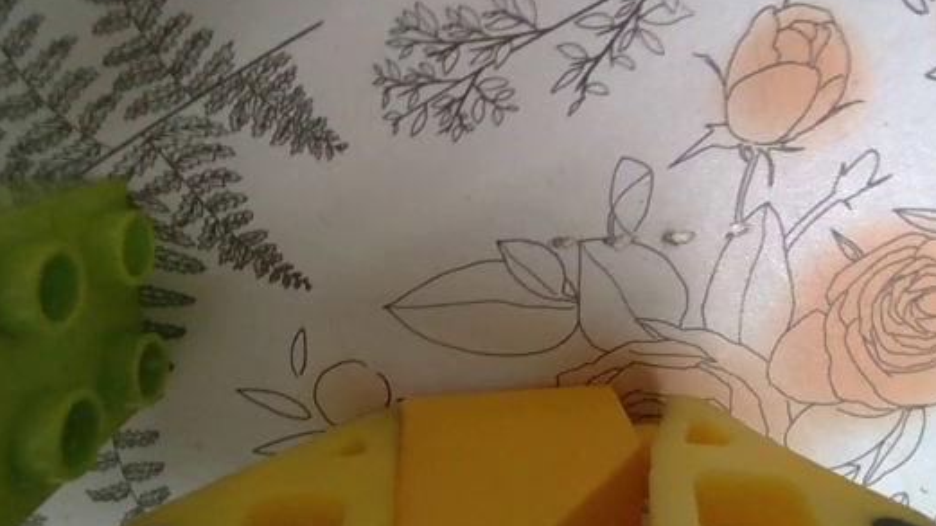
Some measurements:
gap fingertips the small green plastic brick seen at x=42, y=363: 5.7 cm
